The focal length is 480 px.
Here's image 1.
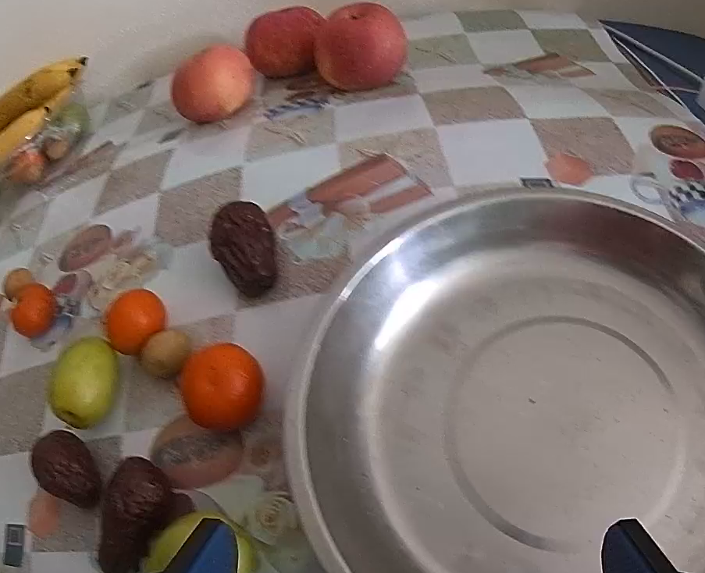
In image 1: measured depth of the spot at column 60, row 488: 193 mm
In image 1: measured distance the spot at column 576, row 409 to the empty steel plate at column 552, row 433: 17 mm
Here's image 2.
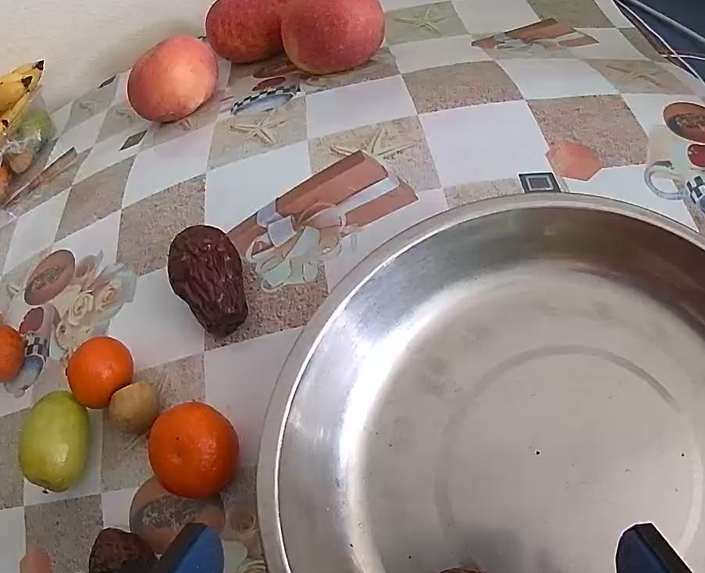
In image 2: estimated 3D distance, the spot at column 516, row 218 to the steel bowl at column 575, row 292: 45 mm
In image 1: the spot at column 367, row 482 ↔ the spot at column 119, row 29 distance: 561 mm
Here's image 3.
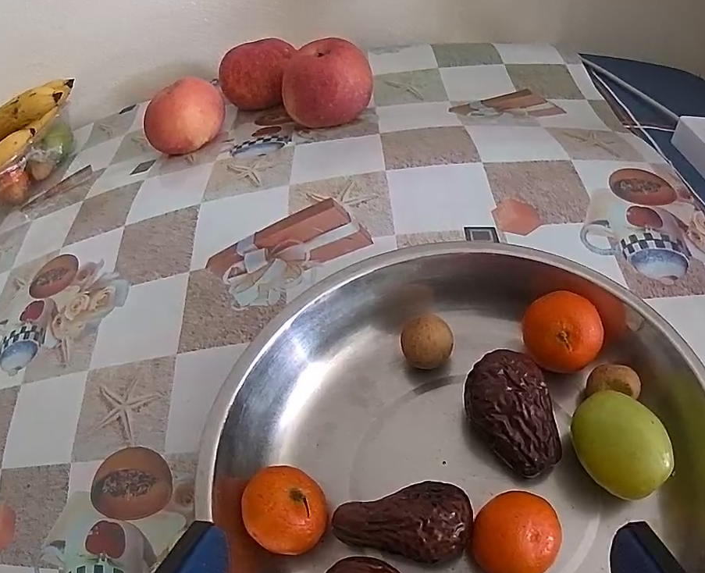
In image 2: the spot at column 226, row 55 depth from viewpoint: 379 mm
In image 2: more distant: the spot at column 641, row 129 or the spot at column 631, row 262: The spot at column 641, row 129
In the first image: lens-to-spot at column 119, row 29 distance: 462 mm
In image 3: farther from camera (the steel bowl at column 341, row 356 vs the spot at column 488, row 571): The steel bowl at column 341, row 356
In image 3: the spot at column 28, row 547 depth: 200 mm
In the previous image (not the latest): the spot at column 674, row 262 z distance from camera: 184 mm
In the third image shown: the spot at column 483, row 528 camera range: 162 mm
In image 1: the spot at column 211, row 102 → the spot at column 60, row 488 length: 316 mm
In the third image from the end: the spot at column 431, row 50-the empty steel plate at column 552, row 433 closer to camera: The empty steel plate at column 552, row 433
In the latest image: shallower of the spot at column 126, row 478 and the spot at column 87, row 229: The spot at column 126, row 478
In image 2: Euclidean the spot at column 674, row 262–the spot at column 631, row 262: 21 mm
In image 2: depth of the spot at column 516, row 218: 202 mm
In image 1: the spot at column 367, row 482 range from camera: 188 mm
